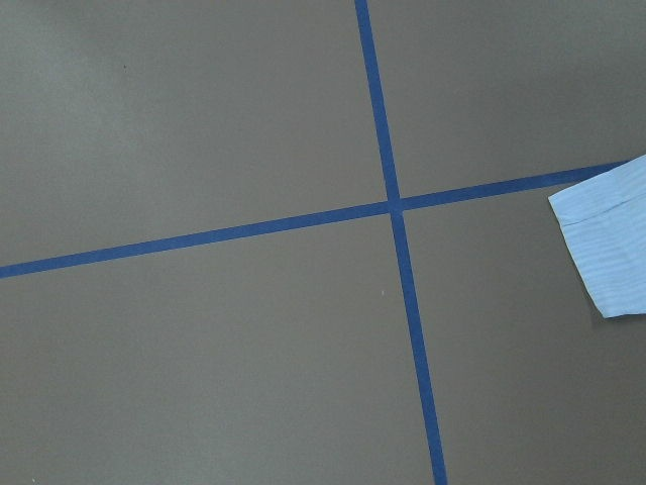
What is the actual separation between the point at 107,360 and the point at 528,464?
0.35 metres

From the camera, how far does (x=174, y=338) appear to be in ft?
1.29

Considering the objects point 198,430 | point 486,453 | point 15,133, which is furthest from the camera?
point 15,133

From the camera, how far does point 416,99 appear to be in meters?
0.38

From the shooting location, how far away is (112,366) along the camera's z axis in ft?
1.30

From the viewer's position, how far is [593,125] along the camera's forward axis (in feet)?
1.19

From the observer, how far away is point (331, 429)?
1.230ft

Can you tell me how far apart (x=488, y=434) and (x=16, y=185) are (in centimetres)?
44.9

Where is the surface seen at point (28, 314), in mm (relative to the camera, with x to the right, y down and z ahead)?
(-257, 61, 408)

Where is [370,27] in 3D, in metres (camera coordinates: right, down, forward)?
(0.039, -0.179, 0.386)

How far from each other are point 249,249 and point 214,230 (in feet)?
0.11

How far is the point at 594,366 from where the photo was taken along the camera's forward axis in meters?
0.35

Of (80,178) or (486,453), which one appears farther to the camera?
(80,178)

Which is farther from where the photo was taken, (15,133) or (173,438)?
(15,133)

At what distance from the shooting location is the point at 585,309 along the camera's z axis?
1.176ft

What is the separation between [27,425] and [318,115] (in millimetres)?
365

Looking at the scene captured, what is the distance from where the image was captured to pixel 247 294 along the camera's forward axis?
0.39 metres

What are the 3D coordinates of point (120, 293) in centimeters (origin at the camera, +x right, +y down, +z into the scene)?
(-17.3, 4.1, 40.0)

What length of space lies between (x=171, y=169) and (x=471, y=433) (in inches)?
12.78

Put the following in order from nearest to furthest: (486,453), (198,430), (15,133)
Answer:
(486,453)
(198,430)
(15,133)

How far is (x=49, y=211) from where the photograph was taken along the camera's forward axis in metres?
0.41

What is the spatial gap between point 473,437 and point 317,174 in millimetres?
241
